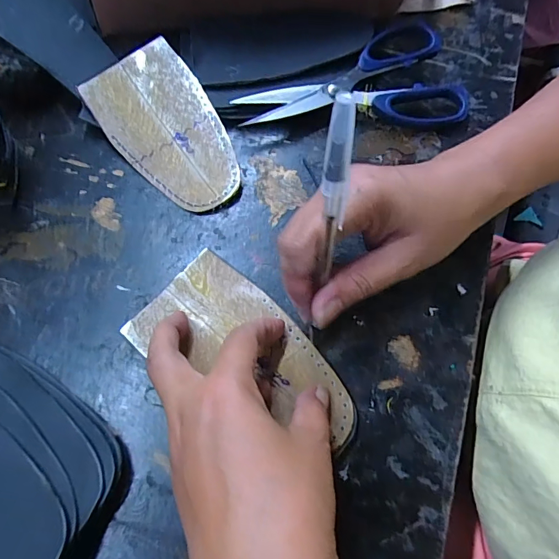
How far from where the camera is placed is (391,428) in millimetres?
253

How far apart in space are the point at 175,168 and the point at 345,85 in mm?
155

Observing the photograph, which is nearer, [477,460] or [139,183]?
[477,460]

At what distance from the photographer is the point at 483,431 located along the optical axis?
26.3 cm

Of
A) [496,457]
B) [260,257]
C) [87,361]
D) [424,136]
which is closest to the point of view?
[496,457]

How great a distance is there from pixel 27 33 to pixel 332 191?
0.327 m

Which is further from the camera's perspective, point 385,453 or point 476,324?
point 476,324

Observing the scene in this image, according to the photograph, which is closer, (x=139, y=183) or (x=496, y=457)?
(x=496, y=457)

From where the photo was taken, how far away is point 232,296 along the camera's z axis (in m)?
0.286

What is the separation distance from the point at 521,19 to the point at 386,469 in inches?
17.53

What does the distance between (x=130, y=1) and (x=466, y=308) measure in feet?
1.204

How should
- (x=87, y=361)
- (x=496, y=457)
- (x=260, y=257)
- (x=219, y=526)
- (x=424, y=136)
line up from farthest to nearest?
(x=424, y=136), (x=260, y=257), (x=87, y=361), (x=496, y=457), (x=219, y=526)

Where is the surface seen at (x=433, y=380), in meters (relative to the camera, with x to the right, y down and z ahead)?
(0.096, 0.063, 0.264)

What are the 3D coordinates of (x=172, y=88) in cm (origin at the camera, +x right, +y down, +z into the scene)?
(-8.7, -15.6, 34.6)

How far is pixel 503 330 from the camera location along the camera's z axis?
27.8cm

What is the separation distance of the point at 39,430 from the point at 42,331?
0.067m

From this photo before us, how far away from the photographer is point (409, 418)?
10.02 inches

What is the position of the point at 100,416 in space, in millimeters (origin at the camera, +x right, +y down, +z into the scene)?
(-108, 83, 255)

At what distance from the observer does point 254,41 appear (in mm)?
375

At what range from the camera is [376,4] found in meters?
0.383

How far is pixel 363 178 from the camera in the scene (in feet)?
0.700

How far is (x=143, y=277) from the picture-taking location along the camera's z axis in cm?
29.6

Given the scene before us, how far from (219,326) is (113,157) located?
171 millimetres
